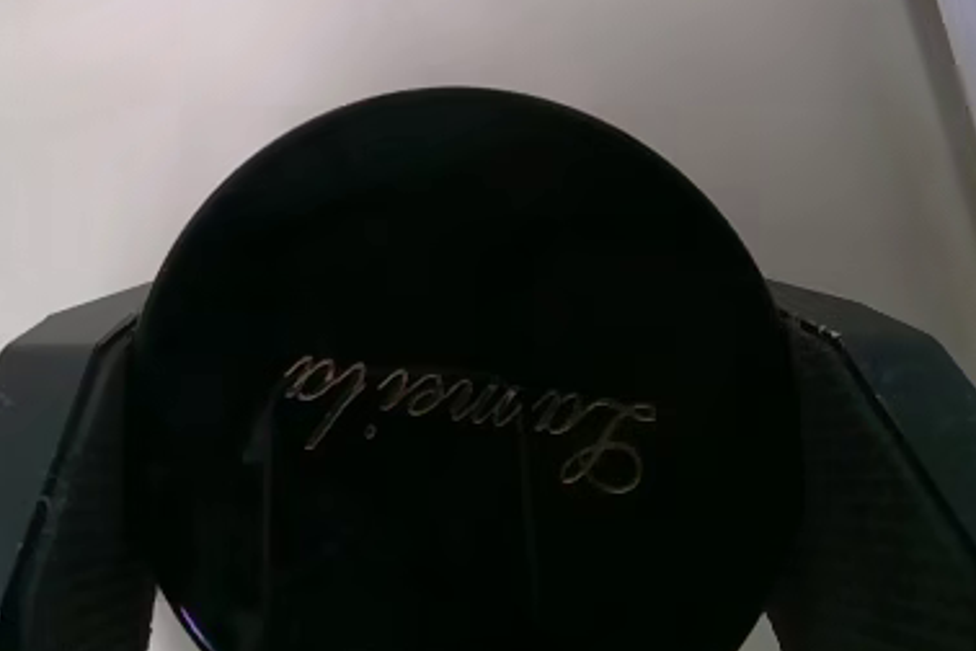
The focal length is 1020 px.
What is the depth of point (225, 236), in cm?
7.5
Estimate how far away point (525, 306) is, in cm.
7.4
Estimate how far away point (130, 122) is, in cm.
11.9
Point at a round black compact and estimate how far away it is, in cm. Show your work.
Position in the image: (463, 476)
Endpoints: (132, 435), (796, 435)
Apparent size = 796 − 132 = 664 px
Actual size ≈ 4.7 cm
Distance from the camera = focal length × actual size ÷ apparent size = 1020 × 4.7 ÷ 664 = 7.2 cm
